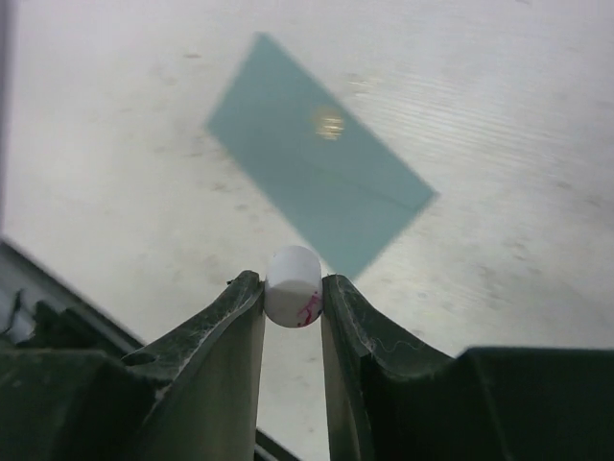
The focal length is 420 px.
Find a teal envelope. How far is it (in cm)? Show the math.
Position in the image: (339, 184)
Edge pixels: (268, 198), (349, 113)
Span in pixels = √((349 - 268)² + (198 - 113)²) = 117 px
Real span ≈ 10.9 cm
Distance from the camera = focal length × real span / span in pixels = 420 × 10.9 / 117 = 39.1 cm
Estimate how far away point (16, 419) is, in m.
0.030
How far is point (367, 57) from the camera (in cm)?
33.3
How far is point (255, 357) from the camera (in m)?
0.117
